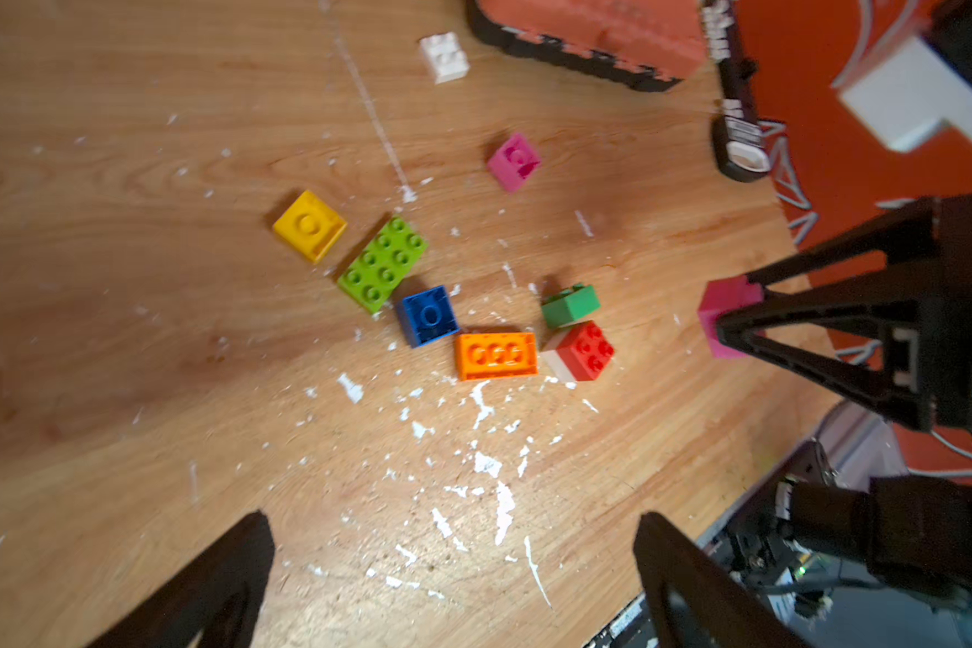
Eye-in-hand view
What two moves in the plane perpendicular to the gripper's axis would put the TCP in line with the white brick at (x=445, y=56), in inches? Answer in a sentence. In the gripper frame, pointing the fingers straight at the white brick at (x=445, y=56) calls for a shift of 0.2 inches left and 5.2 inches up.
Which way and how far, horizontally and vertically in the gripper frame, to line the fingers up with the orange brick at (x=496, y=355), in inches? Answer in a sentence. In the tool frame, pointing the fingers straight at the orange brick at (x=496, y=355) calls for a shift of 1.4 inches right and 2.4 inches down.
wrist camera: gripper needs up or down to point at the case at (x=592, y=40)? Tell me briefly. Up, as the camera sees it.
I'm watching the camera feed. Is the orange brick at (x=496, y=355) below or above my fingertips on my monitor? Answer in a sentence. The orange brick at (x=496, y=355) appears above the fingertips in the photo.
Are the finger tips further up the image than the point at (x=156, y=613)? Yes.
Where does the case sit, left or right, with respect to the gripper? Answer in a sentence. I'd say right.
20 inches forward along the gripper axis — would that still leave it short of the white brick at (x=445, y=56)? no
